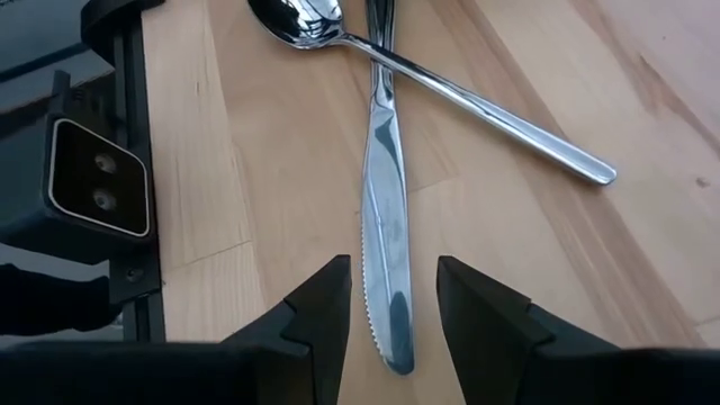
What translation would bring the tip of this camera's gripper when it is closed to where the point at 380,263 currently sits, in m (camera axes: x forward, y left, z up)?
(0.030, 0.003, -0.004)

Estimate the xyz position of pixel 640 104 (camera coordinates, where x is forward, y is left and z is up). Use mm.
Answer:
(149, -116, 41)

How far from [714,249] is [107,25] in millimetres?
332

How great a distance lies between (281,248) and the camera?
15.5 centimetres

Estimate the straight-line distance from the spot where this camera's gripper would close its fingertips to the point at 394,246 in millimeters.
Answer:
31

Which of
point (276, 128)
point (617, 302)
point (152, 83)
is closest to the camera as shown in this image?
point (617, 302)

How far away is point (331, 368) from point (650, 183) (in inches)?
5.45

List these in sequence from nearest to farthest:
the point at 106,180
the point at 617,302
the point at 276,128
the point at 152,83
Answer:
the point at 617,302
the point at 106,180
the point at 276,128
the point at 152,83

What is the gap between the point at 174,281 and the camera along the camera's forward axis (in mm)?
159

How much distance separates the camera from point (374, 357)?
0.13m

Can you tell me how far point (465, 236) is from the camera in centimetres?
14.2

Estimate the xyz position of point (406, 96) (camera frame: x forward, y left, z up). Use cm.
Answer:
(17.2, -2.1, 5.1)

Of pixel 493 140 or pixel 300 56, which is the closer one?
pixel 493 140

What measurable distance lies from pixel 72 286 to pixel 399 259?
151mm

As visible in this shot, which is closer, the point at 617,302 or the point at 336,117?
the point at 617,302

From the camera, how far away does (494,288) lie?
81mm

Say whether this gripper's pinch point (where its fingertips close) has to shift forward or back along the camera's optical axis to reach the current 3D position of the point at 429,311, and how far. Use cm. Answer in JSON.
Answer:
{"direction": "forward", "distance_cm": 2.5}

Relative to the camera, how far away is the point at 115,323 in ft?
0.51

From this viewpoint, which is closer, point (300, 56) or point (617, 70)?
point (617, 70)

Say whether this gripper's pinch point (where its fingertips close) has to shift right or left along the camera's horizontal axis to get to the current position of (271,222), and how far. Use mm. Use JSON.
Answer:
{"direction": "left", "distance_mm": 50}

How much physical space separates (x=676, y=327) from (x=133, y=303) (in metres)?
0.21

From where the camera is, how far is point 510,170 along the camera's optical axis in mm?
149

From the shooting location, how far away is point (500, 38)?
17.4 cm

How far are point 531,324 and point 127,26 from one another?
0.28 meters

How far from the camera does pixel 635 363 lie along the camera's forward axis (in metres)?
0.04

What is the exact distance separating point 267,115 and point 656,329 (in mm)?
181

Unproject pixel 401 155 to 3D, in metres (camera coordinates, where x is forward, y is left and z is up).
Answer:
(0.155, -0.017, 0.021)
